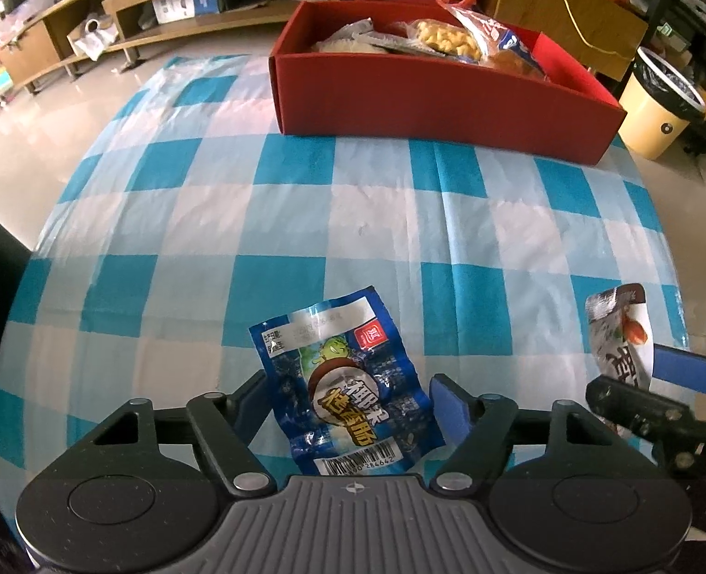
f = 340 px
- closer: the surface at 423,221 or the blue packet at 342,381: the blue packet at 342,381
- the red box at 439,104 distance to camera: 8.6 inches
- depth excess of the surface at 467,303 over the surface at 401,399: 2.2 inches
